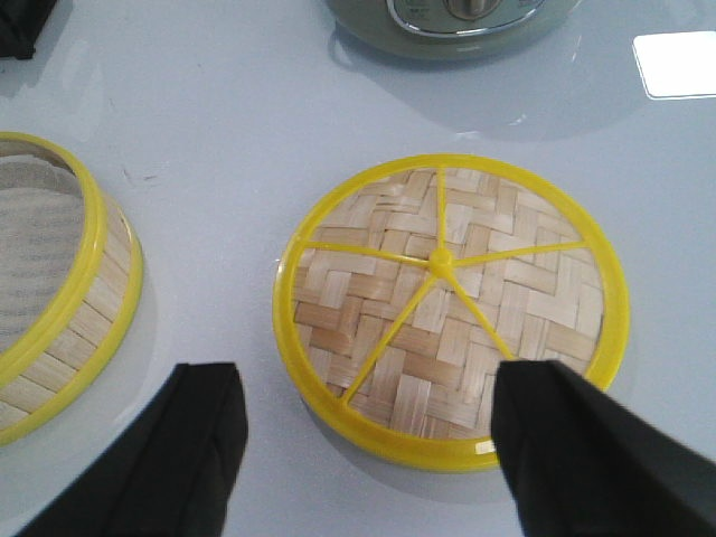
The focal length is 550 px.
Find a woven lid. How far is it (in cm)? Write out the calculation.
Position in the image: (441, 267)
Edge pixels: (308, 401), (582, 209)
Span in pixels = √((582 − 308)² + (401 − 209)²) = 335 px
Actual span ≈ 21.8 cm
Distance from the camera = focal length × actual span / span in pixels = 550 × 21.8 / 335 = 35.8 cm
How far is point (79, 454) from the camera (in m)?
0.345
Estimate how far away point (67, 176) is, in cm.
40.6
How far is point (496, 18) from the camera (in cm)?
41.5
